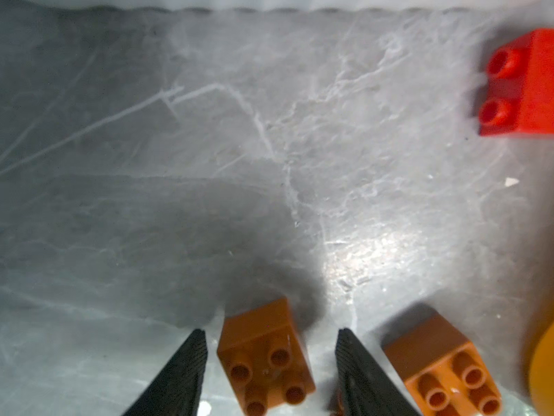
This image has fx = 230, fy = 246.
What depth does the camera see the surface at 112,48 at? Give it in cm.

8.7 centimetres

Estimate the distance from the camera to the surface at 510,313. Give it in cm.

11.1 centimetres

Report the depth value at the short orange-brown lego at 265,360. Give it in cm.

8.9 centimetres

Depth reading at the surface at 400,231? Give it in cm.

10.3 centimetres

